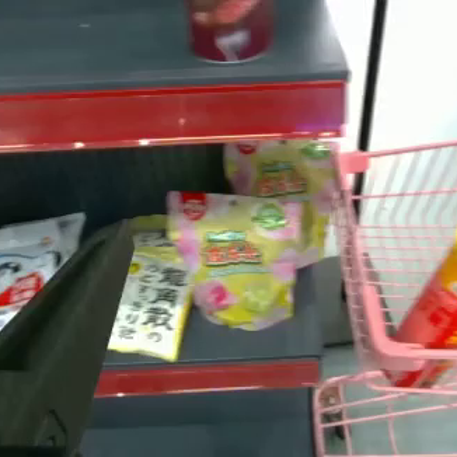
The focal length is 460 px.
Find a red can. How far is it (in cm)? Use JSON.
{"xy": [232, 23], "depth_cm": 32.1}
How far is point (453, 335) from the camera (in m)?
0.416
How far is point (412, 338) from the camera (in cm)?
45.4
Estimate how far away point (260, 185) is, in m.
0.690
